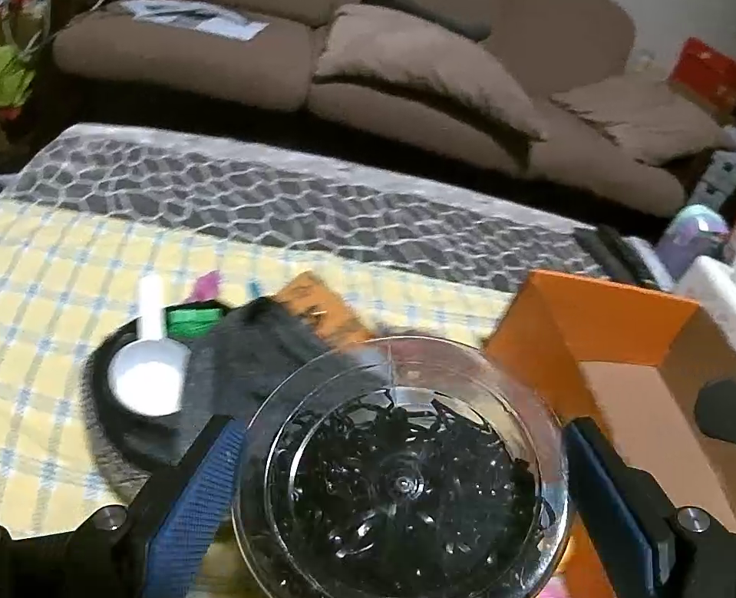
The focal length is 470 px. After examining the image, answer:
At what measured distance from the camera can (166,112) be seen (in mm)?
903

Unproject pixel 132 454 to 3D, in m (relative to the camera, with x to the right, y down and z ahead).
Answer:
(-0.106, 0.069, 0.186)

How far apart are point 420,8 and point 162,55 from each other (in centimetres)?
69.8

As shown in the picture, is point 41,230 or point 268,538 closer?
point 268,538

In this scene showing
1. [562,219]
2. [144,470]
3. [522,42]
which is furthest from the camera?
[522,42]

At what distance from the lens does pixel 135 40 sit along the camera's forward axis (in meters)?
0.800

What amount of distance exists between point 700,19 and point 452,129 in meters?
1.816

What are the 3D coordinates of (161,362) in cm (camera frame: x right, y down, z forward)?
(-10.8, 3.3, 22.9)

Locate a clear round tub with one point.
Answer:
(404, 483)

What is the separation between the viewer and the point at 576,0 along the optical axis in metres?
1.387

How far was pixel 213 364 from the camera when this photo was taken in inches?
8.63

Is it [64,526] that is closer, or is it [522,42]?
[64,526]

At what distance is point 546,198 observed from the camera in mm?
1193

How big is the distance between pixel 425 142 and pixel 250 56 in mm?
426

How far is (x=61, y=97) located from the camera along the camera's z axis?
0.855 metres

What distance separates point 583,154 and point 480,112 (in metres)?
0.386

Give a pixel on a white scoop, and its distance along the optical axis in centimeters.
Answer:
[150,368], 22.4 centimeters

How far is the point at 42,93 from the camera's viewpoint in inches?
33.81

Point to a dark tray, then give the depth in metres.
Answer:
(113, 414), 0.198 metres

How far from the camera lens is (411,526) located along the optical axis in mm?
85
